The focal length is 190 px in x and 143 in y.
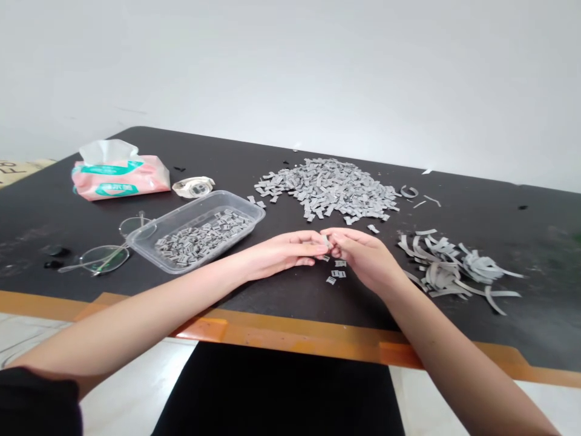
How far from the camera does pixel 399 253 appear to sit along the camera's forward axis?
1.155ft

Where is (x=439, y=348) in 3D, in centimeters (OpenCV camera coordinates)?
(17.0, 19.6, 20.5)

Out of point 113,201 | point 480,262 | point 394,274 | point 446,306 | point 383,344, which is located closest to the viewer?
point 394,274

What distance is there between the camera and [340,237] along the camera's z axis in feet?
0.866

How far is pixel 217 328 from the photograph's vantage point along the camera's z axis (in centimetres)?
25.2

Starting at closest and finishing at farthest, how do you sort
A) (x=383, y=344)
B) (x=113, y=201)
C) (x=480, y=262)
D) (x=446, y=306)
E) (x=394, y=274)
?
(x=394, y=274) → (x=383, y=344) → (x=446, y=306) → (x=480, y=262) → (x=113, y=201)

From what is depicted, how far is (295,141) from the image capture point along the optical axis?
0.577 m

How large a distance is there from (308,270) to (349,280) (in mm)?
69

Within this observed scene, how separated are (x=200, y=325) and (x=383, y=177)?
1.868 feet

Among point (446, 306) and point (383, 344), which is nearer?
point (383, 344)

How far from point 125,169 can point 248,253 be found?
33.3 centimetres

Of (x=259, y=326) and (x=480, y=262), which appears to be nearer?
(x=259, y=326)

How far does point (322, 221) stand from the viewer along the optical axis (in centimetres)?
39.0

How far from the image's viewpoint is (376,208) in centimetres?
41.8

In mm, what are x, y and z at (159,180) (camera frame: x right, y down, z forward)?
(-258, -98, 394)

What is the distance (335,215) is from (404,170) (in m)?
0.341

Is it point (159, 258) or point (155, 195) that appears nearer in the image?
point (159, 258)

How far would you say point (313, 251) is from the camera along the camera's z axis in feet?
0.797

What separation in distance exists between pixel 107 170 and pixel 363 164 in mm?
587

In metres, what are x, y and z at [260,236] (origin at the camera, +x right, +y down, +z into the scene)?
(-0.054, 0.047, 0.357)

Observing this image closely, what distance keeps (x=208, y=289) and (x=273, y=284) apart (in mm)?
101

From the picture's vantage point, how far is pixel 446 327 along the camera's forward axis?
0.668 feet

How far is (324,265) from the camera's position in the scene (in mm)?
317
